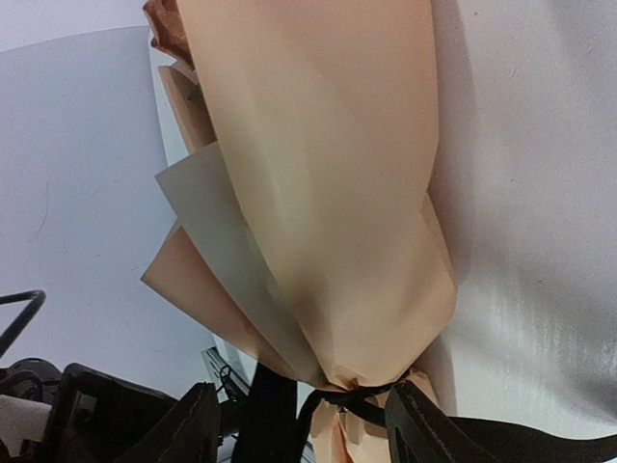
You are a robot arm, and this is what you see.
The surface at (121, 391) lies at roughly 121 mm from the camera.
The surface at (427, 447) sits 67 mm from the camera.
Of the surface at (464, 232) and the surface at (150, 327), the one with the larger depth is the surface at (150, 327).
